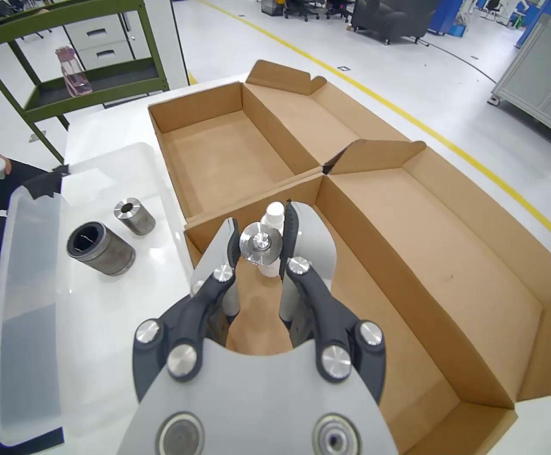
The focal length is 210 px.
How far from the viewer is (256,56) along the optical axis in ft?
7.163

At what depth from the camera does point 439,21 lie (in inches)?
104.78

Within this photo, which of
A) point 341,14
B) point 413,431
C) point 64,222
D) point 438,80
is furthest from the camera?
point 341,14

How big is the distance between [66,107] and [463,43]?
4.734 m

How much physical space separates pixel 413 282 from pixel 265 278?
178 millimetres

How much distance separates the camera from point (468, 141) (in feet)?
4.481

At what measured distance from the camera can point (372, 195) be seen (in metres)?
0.291

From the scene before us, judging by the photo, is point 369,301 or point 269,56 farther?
point 269,56

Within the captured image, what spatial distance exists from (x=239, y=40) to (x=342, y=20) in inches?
76.28

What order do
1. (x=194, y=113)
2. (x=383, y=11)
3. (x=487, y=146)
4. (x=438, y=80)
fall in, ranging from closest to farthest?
1. (x=194, y=113)
2. (x=487, y=146)
3. (x=438, y=80)
4. (x=383, y=11)

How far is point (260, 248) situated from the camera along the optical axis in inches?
4.47

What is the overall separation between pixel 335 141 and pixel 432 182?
0.190m

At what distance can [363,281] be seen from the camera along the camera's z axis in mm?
278

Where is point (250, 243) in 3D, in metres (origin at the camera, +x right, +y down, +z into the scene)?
(-0.010, 0.014, 0.115)

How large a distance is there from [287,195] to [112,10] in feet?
3.385

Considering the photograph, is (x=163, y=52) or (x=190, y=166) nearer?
(x=190, y=166)

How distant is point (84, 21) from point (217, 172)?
1823mm

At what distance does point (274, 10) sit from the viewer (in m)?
3.077

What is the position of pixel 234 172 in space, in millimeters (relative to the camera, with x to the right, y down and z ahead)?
(-66, -88, 391)

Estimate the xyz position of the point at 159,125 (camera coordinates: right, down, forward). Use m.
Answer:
(-0.240, -0.204, 0.445)

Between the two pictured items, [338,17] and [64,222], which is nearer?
[64,222]

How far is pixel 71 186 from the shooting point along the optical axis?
0.289 m

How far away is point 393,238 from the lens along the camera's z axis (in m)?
0.244
